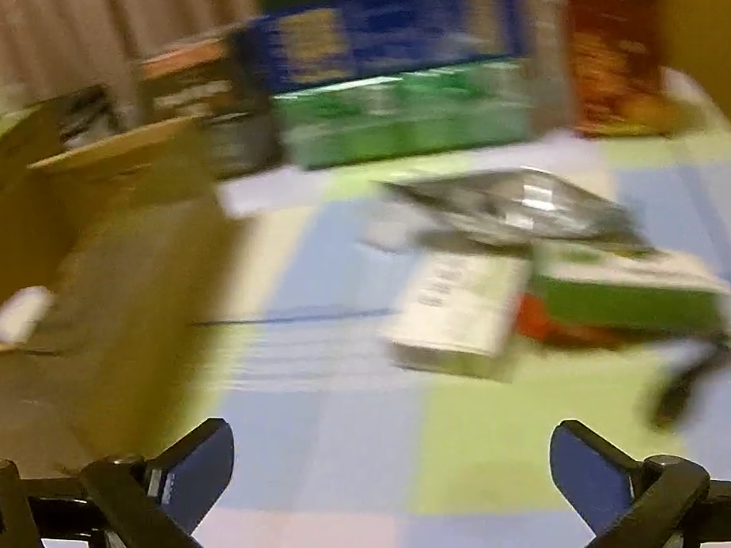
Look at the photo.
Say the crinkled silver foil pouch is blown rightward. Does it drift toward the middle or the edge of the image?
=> the edge
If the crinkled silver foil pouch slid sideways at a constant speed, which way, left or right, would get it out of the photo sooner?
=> right
